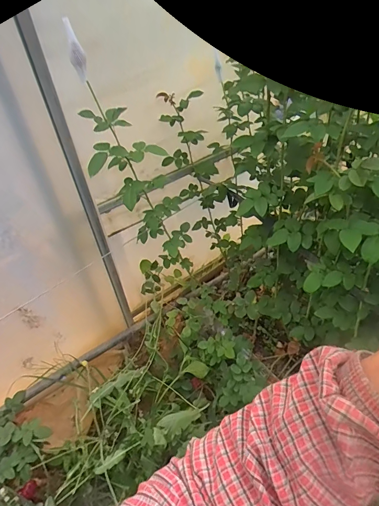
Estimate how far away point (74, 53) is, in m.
0.542
